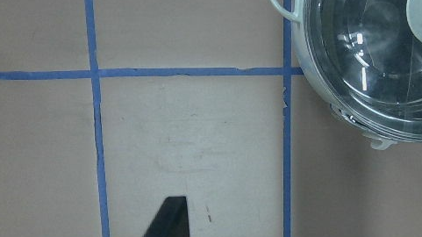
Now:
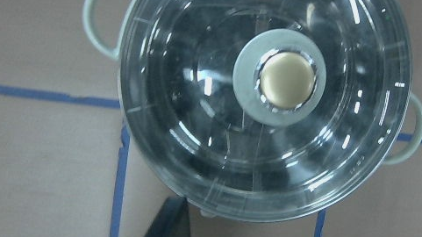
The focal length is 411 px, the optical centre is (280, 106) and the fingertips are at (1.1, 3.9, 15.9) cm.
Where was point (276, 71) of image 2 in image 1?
out of view
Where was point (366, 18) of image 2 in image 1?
out of view
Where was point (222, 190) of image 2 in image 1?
[399, 120]
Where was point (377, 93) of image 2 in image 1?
out of view
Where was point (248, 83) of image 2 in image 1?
out of view
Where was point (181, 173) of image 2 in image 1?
[364, 109]
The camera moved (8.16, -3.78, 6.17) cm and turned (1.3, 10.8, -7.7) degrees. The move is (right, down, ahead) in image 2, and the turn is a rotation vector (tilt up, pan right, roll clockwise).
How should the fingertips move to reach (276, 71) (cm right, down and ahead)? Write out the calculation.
Match in image 1: out of view, so can't triangulate
Depth by eye ~ 27.1 cm
Right of the camera = (x - centre x) * depth / focal length = (276 - 280) * 27.1 / 411 = -0.3 cm
Down from the camera = (y - centre y) * depth / focal length = (71 - 106) * 27.1 / 411 = -2.3 cm
Offset = (right, down, depth) - fingertips = (-0.3, -2.3, 27.1) - (1.1, 3.9, 15.9) = (-1.4, -6.2, 11.2) cm
Between the fingers? no
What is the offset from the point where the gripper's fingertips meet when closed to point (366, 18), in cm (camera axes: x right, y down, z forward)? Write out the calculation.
Match in image 1: out of view, so can't triangulate
Depth by eye ~ 34.8 cm
Right of the camera = (x - centre x) * depth / focal length = (366 - 280) * 34.8 / 411 = 7.3 cm
Down from the camera = (y - centre y) * depth / focal length = (18 - 106) * 34.8 / 411 = -7.5 cm
Offset = (right, down, depth) - fingertips = (7.3, -7.5, 34.8) - (1.1, 3.9, 15.9) = (6.2, -11.4, 18.9) cm
Between the fingers? no
